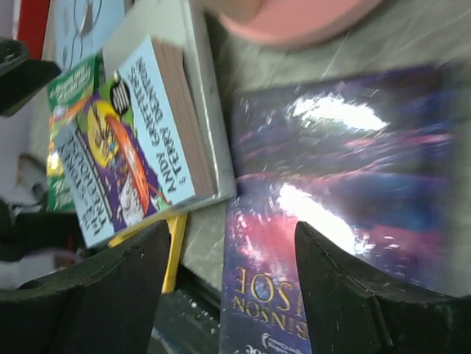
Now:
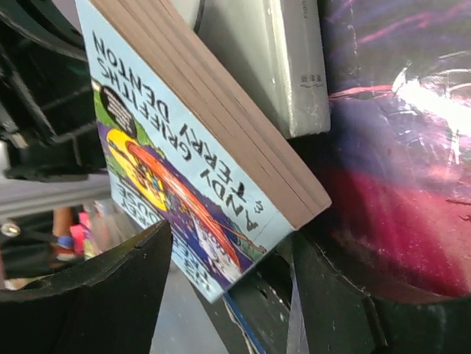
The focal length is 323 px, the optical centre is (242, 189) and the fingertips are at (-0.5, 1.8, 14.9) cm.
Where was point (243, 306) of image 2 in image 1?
[179, 338]
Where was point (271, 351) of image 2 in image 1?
out of view
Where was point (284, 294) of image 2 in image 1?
[214, 313]
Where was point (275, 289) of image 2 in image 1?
[206, 311]
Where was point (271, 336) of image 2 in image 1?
[205, 352]
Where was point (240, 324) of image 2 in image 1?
out of view
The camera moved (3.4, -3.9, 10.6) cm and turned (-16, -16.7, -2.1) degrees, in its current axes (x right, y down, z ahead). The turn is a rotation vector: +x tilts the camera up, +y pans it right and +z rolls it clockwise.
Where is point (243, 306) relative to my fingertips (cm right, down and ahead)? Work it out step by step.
In image 1: (179, 338)
Lens distortion: small
With the camera's turn undone = (179, 338) rotated by (16, 16.7, 2.1) degrees = (272, 237)
Disparity in y = 237 − 306 = -69 px
Pixels from centre = 237 − 189 = 48 px
Depth = (focal length × move down − pixels from centre × move ahead) ÷ disparity = (323 × (-3.9) − 48 × 10.6) ÷ (-69) = (-1259.7 − 508.8) ÷ (-69) = -1768.5 ÷ (-69) = 25.6 cm
Right of the camera = (x − centre x) × depth ÷ focal length = (243 − 242) × 25.6 ÷ 323 = 0.1 cm
Down from the camera = (y − centre y) × depth ÷ focal length = (306 − 189) × 25.6 ÷ 323 = 9.3 cm
Offset = (right, down, depth) − fingertips = (0.1, 9.3, 25.6) − (-0.5, 1.8, 14.9) = (0.6, 7.5, 10.7) cm
Between the fingers? no
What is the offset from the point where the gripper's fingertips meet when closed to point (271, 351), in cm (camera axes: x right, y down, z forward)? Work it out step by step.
In image 1: out of view, so can't triangulate
Depth by eye ≈ 22.6 cm
Right of the camera = (x − centre x) × depth ÷ focal length = (271 − 242) × 22.6 ÷ 323 = 2.0 cm
Down from the camera = (y − centre y) × depth ÷ focal length = (351 − 189) × 22.6 ÷ 323 = 11.3 cm
Offset = (right, down, depth) − fingertips = (2.0, 11.3, 22.6) − (-0.5, 1.8, 14.9) = (2.5, 9.5, 7.7) cm
Between the fingers? no
